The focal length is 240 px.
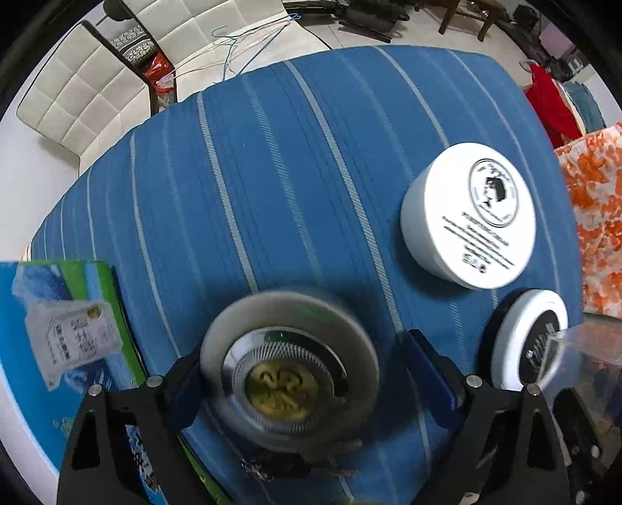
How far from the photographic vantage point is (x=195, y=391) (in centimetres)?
7.4

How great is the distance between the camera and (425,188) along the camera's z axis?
0.085 meters

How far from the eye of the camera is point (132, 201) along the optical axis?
0.429ft

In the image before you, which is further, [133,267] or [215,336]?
[133,267]

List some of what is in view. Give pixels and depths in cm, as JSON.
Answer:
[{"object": "silver tin", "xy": [290, 367], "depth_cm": 7.4}]

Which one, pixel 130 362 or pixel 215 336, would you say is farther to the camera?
pixel 130 362

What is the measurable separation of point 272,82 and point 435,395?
0.191 metres

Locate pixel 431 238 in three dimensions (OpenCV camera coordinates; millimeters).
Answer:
(47, -10, 86)

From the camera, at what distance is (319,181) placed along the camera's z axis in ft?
0.400

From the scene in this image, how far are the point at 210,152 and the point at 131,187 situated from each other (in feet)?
0.233

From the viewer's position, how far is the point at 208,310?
128 millimetres

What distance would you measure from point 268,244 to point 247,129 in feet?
0.240

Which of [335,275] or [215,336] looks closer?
[215,336]

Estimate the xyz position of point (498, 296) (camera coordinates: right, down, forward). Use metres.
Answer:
(0.116, 0.020, 0.115)

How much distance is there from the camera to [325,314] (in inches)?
3.06

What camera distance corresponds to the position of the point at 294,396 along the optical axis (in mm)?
73

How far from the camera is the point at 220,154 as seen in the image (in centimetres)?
12.5

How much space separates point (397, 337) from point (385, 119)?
0.415 feet
